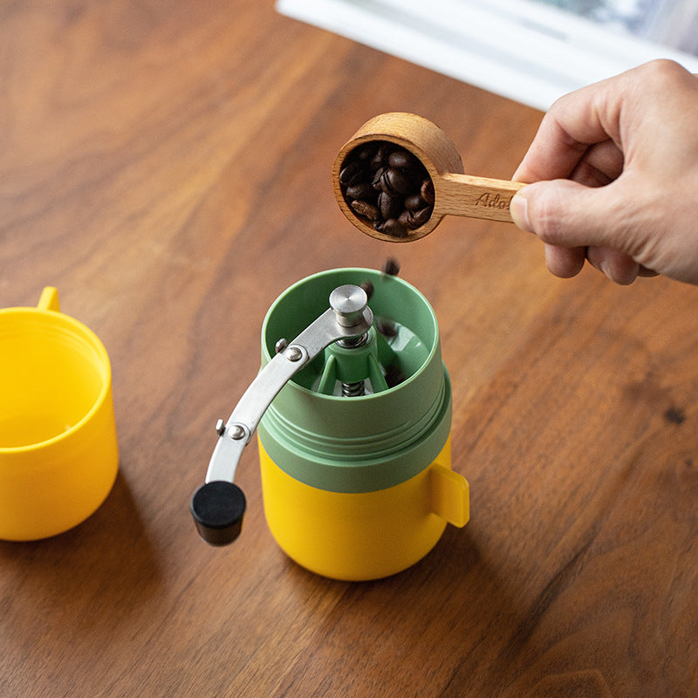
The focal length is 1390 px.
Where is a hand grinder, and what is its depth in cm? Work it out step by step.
Location: (345, 431)
Edges: (326, 575), (363, 269)
Size in pixels = √((363 − 326)² + (575 − 269)²) = 308 px
Physical size ≈ 12.7 cm
Distance from the camera = focal length × physical size / size in pixels = 1390 × 12.7 / 308 = 57.3 cm
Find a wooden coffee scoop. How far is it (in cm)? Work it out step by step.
Location: (435, 167)
Edges: (334, 162), (510, 199)
Size in pixels = √((510 − 334)² + (199 − 162)²) = 180 px
Physical size ≈ 7.3 cm
Distance from the camera = focal length × physical size / size in pixels = 1390 × 7.3 / 180 = 56.4 cm
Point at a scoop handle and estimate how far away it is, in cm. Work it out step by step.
Location: (475, 196)
Edges: (437, 194), (510, 199)
Size in pixels = √((510 − 437)² + (199 − 194)²) = 73 px
Physical size ≈ 3.0 cm
Distance from the camera = focal length × physical size / size in pixels = 1390 × 3.0 / 73 = 57.1 cm
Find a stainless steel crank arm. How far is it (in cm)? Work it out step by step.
Location: (253, 405)
Edges: (197, 527), (351, 284)
Size in pixels = √((351 − 197)² + (527 − 284)²) = 288 px
Physical size ≈ 10.8 cm
Distance from the camera = focal length × physical size / size in pixels = 1390 × 10.8 / 288 = 52.1 cm
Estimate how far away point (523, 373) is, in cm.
69.6
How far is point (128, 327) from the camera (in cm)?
71.5
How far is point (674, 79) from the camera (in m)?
0.561
